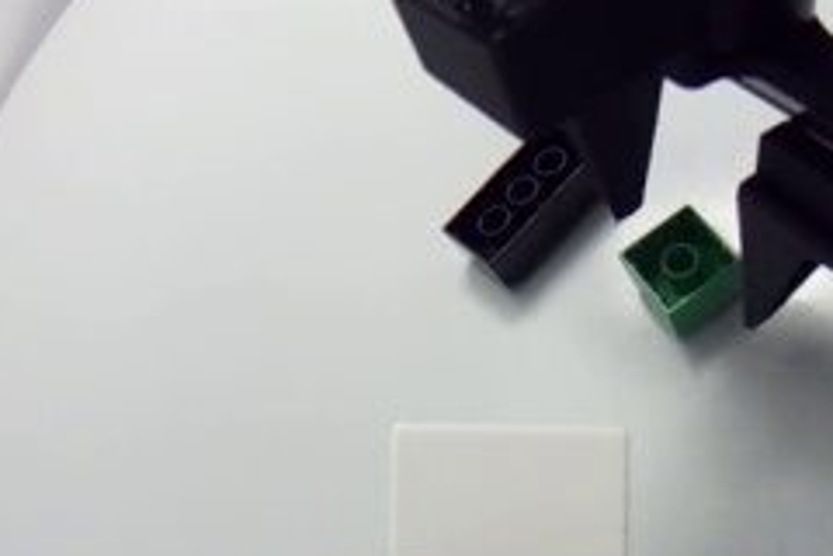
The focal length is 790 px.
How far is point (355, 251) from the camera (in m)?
0.348
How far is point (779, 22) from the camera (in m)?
0.163
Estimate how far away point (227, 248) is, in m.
0.389
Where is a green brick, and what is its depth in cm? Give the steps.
Location: (682, 262)
Endpoints: (656, 231), (717, 316)
Span in pixels = sqrt((717 - 656)**2 + (316 - 231)**2) = 105 px
Physical span ~ 3.6 cm
Distance = focal length * physical span / span in pixels = 790 * 3.6 / 105 = 27.1 cm
